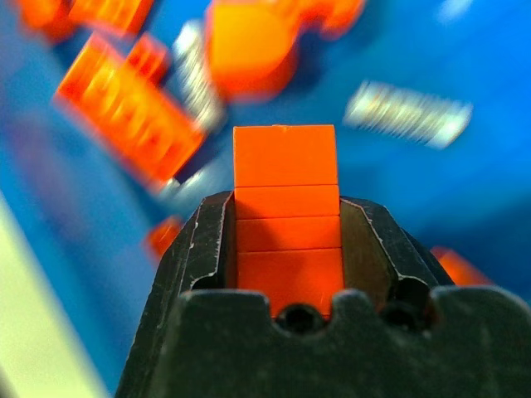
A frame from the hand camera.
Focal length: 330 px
Measured end to end, the battery located at (430, 120) is approximately 49 millimeters.
The battery located at (430, 120) and the adjacent orange brick located at (275, 155) are 73 millimeters apart.
Looking through the camera, the adjacent orange brick located at (275, 155) is about 105 millimeters away.
